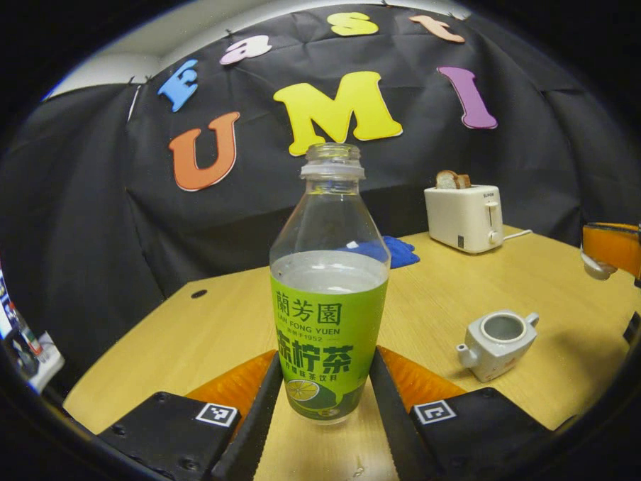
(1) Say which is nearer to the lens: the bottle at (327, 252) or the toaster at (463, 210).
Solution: bottle
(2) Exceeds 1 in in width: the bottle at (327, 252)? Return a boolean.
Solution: True
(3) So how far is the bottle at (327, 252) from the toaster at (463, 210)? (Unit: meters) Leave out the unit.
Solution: 0.443
